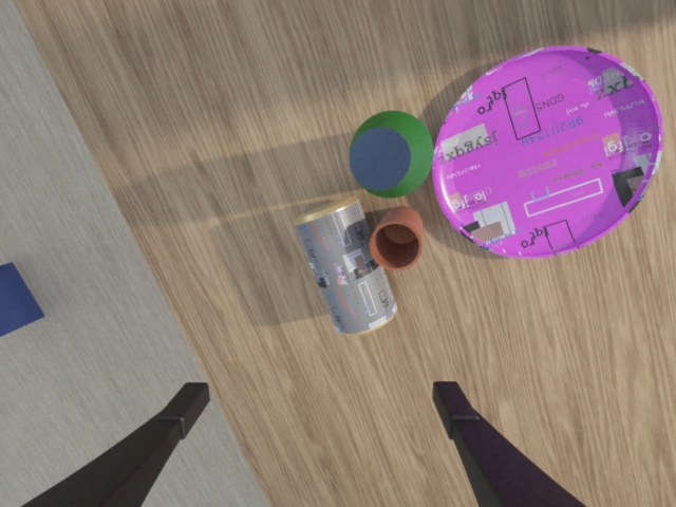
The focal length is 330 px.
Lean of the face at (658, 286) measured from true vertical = 90°
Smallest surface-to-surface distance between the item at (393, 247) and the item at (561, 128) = 2.1 cm
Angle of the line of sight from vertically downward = 23°
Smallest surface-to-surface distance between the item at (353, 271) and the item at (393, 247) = 0.5 cm
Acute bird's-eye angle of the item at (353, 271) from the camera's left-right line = 69°
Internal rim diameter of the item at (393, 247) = 3.7 cm
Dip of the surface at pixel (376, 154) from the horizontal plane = 0°
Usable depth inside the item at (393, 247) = 6.9 cm
